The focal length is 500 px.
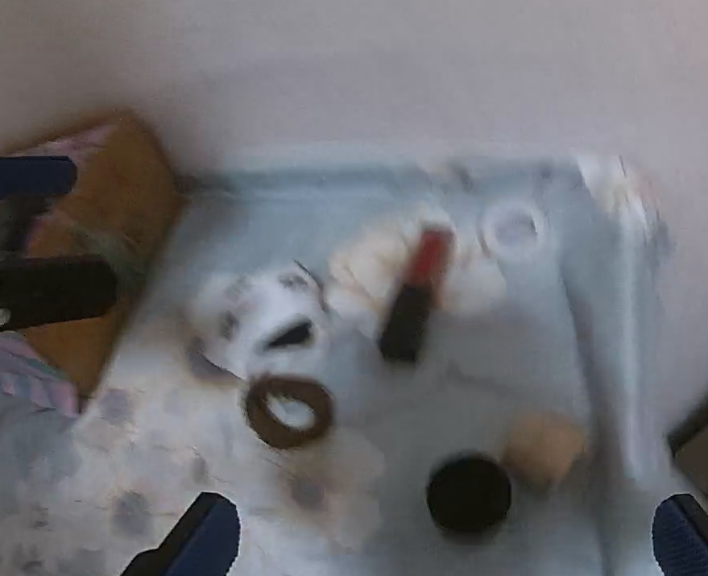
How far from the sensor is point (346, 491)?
21.7 centimetres

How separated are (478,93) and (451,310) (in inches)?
4.64

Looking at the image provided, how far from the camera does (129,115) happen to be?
0.305m

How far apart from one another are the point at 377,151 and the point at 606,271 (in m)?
0.150

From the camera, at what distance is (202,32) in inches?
9.87

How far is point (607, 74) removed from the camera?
0.687 feet

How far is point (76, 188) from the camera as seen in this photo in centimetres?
26.2

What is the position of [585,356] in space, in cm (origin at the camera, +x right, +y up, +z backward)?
(11.2, -3.2, -22.3)

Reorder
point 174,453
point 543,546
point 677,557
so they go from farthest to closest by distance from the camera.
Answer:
point 174,453
point 543,546
point 677,557

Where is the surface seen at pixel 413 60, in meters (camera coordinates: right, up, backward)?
(0.027, 0.119, -0.239)

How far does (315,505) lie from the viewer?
21.6cm

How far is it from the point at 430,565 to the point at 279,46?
0.270m

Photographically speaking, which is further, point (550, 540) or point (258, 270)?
point (258, 270)

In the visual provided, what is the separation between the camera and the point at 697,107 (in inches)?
7.91

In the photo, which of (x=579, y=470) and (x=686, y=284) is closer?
(x=579, y=470)

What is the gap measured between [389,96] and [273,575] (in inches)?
9.89

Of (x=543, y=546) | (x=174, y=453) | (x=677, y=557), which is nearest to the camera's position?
(x=677, y=557)

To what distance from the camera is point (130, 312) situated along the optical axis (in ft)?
1.031

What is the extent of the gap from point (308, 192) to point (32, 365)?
0.208m

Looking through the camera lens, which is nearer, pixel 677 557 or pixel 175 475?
pixel 677 557

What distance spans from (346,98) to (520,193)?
115 millimetres

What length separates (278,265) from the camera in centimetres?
30.5

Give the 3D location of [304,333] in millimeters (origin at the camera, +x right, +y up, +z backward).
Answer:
(-27, -24, -268)
